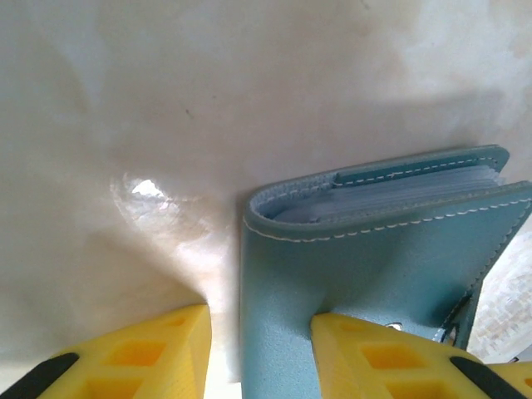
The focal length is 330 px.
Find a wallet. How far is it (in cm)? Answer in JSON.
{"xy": [392, 243], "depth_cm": 7.2}
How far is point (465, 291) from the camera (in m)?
0.098
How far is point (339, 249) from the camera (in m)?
0.069
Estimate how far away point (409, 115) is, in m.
0.078
